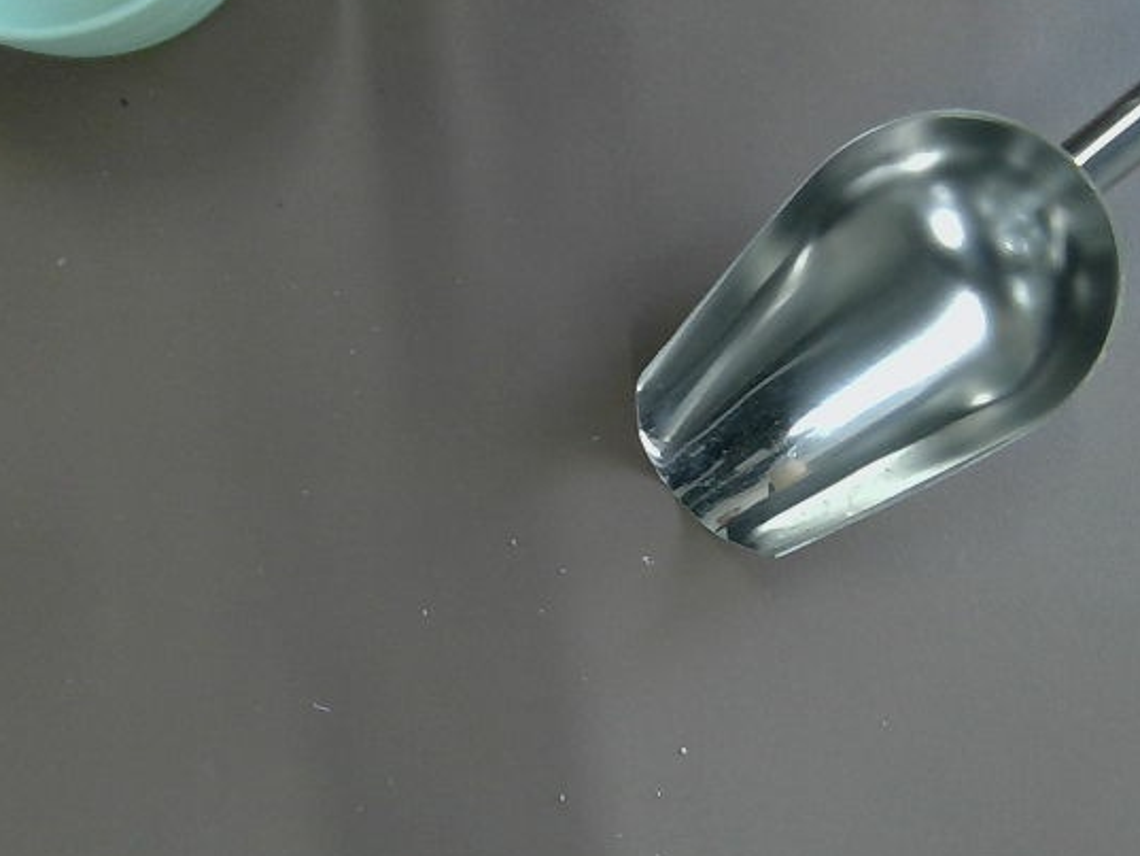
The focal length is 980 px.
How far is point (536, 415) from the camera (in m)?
0.324
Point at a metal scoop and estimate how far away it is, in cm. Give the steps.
Position in the image: (882, 326)
Opposite edges: (916, 116), (1059, 403)
Apparent size = sqrt((1059 - 916)^2 + (403 - 116)^2) = 321 px
Actual size ≈ 9.0 cm
Distance = focal length * actual size / apparent size = 980 * 9.0 / 321 = 27.5 cm
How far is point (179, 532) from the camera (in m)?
0.330
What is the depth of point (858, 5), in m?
0.321
